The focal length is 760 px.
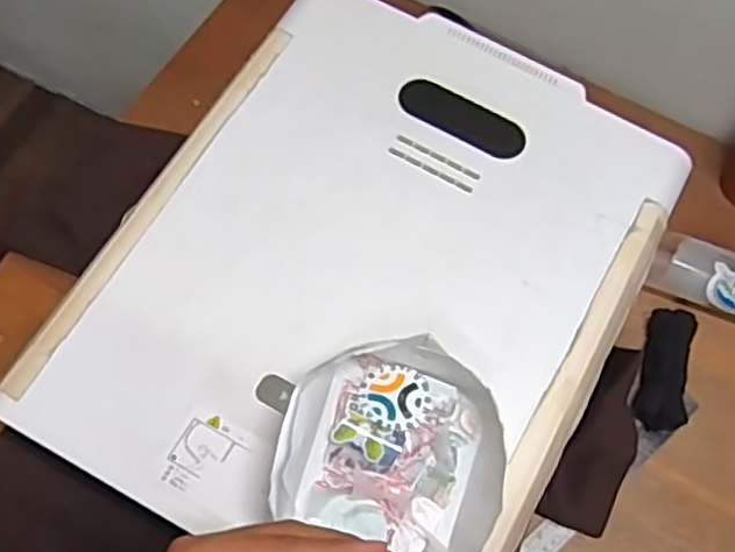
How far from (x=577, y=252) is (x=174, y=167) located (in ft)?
1.159

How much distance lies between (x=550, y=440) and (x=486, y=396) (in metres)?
0.079

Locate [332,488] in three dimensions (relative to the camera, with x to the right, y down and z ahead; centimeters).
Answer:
(-2.6, 15.6, 54.5)

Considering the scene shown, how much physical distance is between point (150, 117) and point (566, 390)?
566mm

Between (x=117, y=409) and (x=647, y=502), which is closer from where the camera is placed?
(x=117, y=409)

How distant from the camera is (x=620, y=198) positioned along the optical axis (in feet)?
2.194

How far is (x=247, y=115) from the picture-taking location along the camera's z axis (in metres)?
0.687

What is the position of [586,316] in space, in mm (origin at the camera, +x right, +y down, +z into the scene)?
(181, 34, 623)

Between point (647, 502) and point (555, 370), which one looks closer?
point (555, 370)

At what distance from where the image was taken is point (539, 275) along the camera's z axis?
63.1cm

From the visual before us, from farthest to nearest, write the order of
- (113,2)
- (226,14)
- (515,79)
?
1. (113,2)
2. (226,14)
3. (515,79)

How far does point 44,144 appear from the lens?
1796 mm

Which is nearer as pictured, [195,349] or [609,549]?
[195,349]

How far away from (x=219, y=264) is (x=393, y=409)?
0.620ft

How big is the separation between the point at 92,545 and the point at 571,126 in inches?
21.51

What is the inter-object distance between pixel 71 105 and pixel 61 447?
1.449m

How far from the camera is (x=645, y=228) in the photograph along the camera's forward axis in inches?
26.01

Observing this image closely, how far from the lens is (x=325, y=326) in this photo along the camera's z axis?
607mm

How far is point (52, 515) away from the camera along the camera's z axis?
60.9 cm

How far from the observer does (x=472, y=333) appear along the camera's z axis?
1.986 ft

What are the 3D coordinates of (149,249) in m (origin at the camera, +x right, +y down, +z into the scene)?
(-0.179, -0.021, 0.628)

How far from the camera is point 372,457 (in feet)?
1.809

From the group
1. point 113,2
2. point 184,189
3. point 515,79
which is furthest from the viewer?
point 113,2
